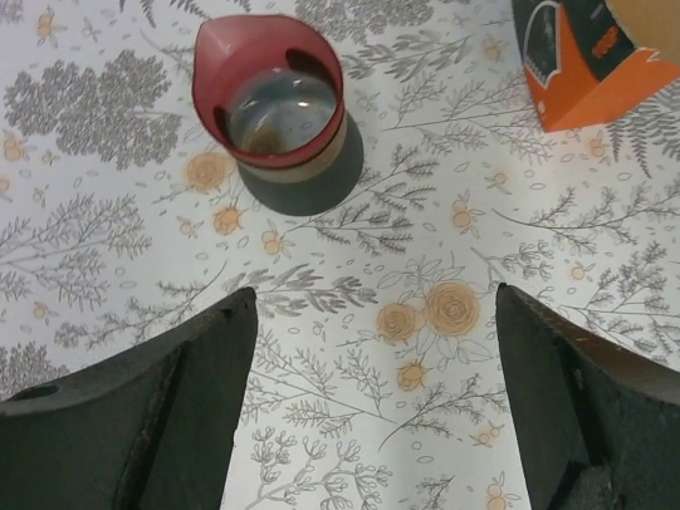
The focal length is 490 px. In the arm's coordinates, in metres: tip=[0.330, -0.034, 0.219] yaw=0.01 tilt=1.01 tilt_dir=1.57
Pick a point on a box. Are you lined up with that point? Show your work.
Box: pixel (619, 13)
Where the gripper would land if lowered vertically: (375, 307)
Error right in the picture: about 0.121 m
Error up in the picture: about 0.142 m
Picture right, in the arm's axes = (cos(yaw), sin(yaw)) = (cos(0.01), sin(0.01)) = (1.000, 0.010)
Picture up, in the arm's axes = (-sin(yaw), cos(yaw)) = (-0.010, 1.000)
Move = error right * picture right + error up * picture up = 0.121 * (1.000, 0.010) + 0.142 * (-0.010, 1.000) = (0.120, 0.143) m
Target = tip + move = (0.330, -0.034) + (0.120, 0.143) = (0.450, 0.109) m
Distance to move = sqrt(0.120^2 + 0.143^2) = 0.187 m
Lined up (within 0.02 m)? 0.187 >= 0.02, so no
